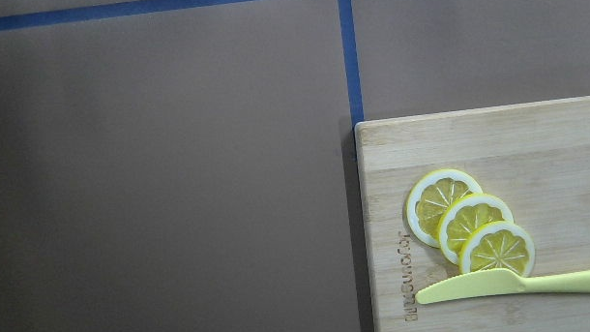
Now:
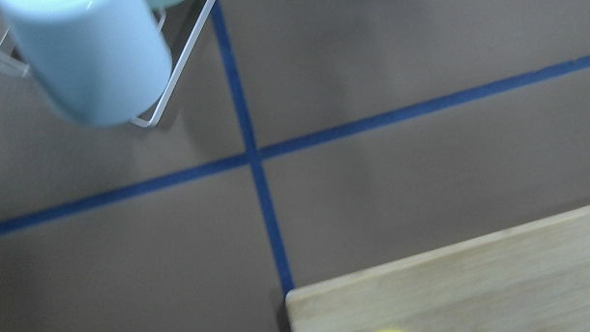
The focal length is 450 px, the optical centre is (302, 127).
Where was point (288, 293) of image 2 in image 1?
[358, 123]
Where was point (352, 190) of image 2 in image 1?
[437, 33]
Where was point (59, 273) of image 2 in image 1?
[132, 70]
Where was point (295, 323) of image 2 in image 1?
[363, 148]
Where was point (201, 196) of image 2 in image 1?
[284, 15]
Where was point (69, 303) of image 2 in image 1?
[139, 101]
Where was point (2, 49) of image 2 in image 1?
out of view
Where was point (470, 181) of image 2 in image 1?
[555, 43]
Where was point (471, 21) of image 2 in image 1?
out of view
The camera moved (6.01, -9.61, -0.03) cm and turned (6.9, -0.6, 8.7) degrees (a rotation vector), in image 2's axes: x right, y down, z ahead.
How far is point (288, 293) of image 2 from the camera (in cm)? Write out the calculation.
Match in image 1: (358, 123)
Lens distortion: small
Corrected for the turn = (358, 123) rotated by (-6.9, 0.6, -8.7) degrees = (366, 168)
Disparity in y = 168 - 293 = -125 px
Pixels from centre = 168 - 127 = 41 px
Depth = (focal length × move down - pixels from centre × move ahead) / disparity = (450 × (-9.61) - 41 × (-0.03)) / (-125) = (-4324.5 - (-1.23)) / (-125) = -4323.27 / (-125) = 34.6 cm
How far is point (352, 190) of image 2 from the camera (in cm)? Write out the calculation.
Match in image 1: (437, 33)
Lens distortion: small
Corrected for the turn = (437, 33) rotated by (-6.9, 0.6, -8.7) degrees = (428, 69)
Disparity in y = 69 - 190 = -121 px
Pixels from centre = 69 - 127 = -58 px
Depth = (focal length × move down - pixels from centre × move ahead) / disparity = (450 × (-9.61) - (-58) × (-0.03)) / (-121) = (-4324.5 - 1.74) / (-121) = -4326.24 / (-121) = 35.8 cm
